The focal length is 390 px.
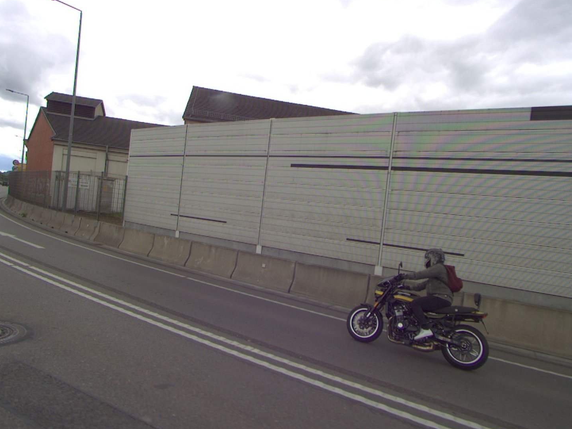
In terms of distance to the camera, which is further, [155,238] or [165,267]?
[155,238]

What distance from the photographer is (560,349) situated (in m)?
7.55

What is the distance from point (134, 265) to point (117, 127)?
1072 inches

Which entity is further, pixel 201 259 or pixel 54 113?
pixel 54 113

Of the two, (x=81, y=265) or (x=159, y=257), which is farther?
(x=159, y=257)

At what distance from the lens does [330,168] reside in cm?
1161

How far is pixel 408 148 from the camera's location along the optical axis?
10.5m

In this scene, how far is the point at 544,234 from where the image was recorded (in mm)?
9093

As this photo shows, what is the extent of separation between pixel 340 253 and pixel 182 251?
206 inches

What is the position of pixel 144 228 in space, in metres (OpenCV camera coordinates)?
(-6.11, 0.57, 16.45)

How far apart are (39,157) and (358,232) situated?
34516mm

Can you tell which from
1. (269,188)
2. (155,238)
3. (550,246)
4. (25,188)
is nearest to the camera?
(550,246)

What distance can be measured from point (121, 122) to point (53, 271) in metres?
30.9

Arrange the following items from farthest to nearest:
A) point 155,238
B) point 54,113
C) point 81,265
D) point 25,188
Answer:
point 54,113 > point 25,188 > point 155,238 > point 81,265

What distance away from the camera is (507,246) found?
940cm

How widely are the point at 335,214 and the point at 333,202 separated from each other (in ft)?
1.09

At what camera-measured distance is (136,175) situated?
55.6 feet

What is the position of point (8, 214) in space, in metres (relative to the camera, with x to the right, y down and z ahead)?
(-18.05, -0.02, 24.33)

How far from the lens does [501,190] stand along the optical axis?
9547 mm

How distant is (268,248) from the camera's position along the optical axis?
12.6 m

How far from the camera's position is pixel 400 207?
10561 millimetres

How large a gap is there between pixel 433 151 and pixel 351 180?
7.28 ft

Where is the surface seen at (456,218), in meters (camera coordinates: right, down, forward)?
(4.18, 0.10, 9.94)
